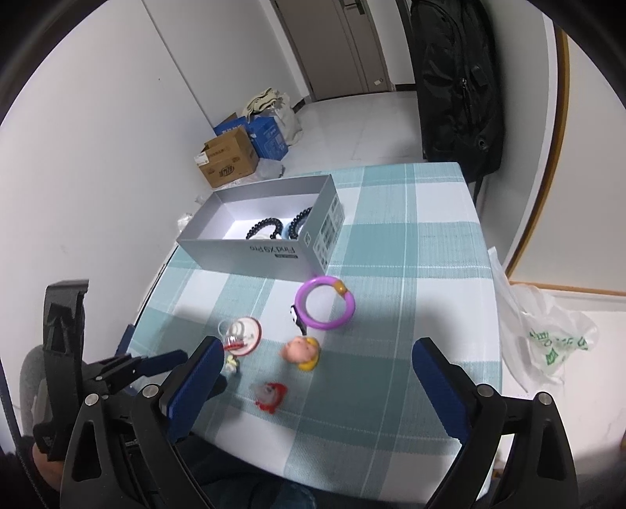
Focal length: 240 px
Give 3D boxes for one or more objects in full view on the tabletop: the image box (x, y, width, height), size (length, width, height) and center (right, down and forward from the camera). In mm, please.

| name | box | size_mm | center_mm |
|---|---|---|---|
| yellow toy figurine | [280, 336, 40, 35] | [33, 25, 20] | [-10, 80, 179] |
| purple ring | [294, 276, 62, 54] | [52, 47, 17] | [10, 43, 205] |

